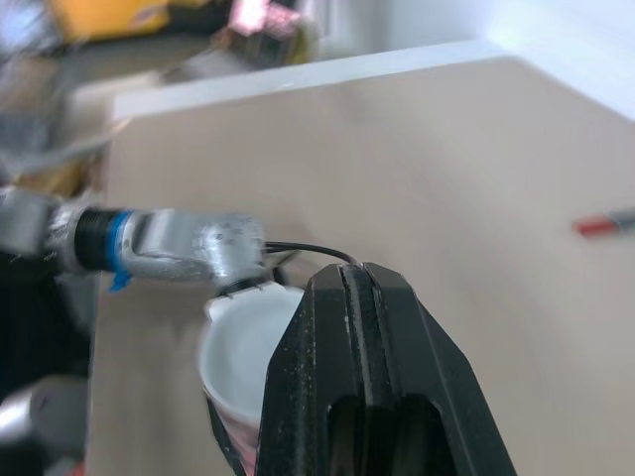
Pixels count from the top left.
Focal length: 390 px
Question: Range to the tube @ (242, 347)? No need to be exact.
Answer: The depth is 0.20 m.

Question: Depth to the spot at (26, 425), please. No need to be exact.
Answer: Roughly 0.34 m.

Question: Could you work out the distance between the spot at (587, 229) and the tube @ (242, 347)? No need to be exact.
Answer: Around 0.43 m, point to point.

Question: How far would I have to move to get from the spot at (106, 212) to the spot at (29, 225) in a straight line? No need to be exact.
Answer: ~0.06 m

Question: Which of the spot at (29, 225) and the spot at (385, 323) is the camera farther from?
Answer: The spot at (29, 225), I'd say.

